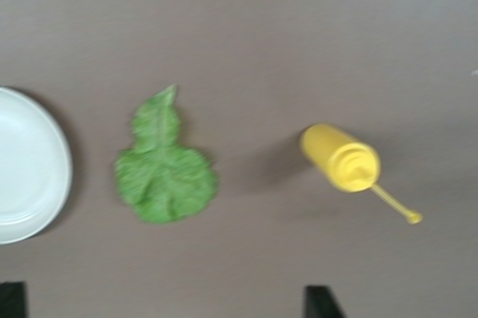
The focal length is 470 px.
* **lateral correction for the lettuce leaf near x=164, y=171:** left
